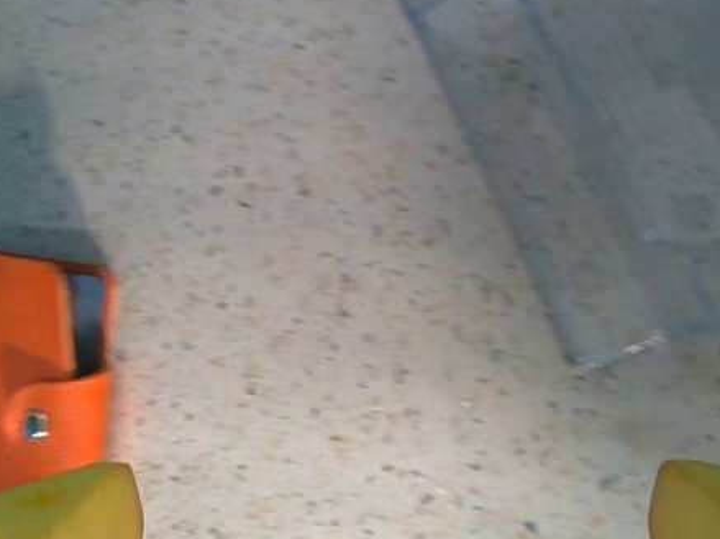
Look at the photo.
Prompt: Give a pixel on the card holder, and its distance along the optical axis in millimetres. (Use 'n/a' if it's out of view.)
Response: column 15, row 384, 211 mm

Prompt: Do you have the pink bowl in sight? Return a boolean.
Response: False

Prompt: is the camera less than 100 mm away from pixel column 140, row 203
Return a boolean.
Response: False

